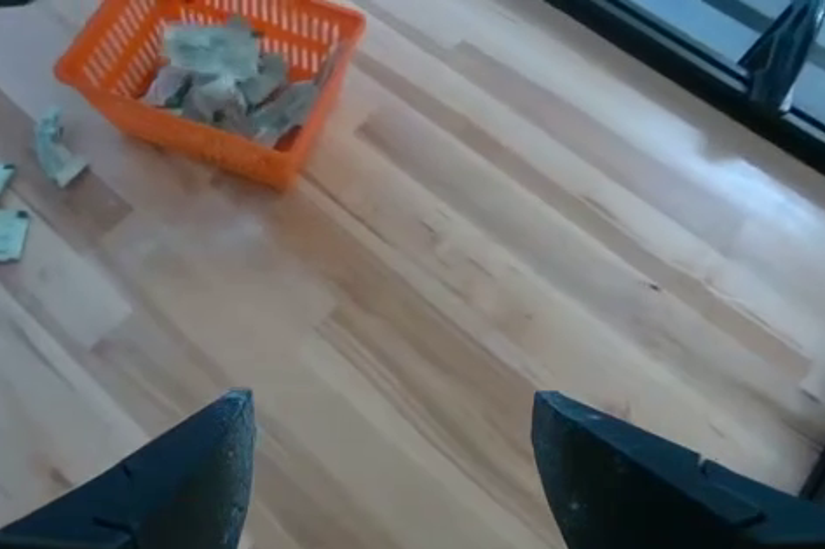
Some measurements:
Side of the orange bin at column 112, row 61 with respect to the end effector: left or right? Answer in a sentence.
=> In this image, the orange bin at column 112, row 61 sits on the gripper's left.
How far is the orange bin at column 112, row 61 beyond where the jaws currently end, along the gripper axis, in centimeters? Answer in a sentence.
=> The along-axis distance from the fingertips to the orange bin at column 112, row 61 works out to 28.8 cm.
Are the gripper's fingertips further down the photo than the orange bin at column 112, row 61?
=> Yes.
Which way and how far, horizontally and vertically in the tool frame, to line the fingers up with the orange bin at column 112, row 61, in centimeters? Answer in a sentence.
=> The in-plane displacement from the gripper axis to the orange bin at column 112, row 61 amounts to 15.6 cm to the left and 8.1 cm up.
